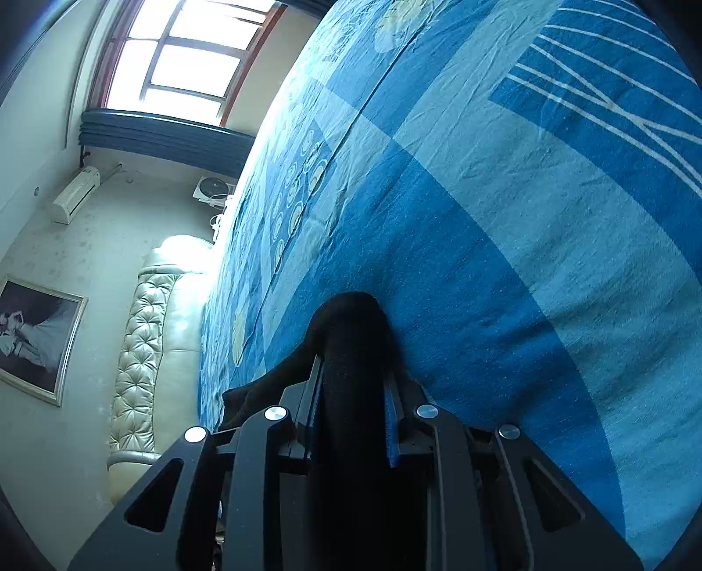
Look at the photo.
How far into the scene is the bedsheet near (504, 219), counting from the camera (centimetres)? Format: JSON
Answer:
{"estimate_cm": 7.0}
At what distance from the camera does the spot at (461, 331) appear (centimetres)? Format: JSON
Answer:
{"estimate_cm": 7.8}
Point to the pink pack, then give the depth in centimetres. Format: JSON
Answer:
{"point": null, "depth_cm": null}
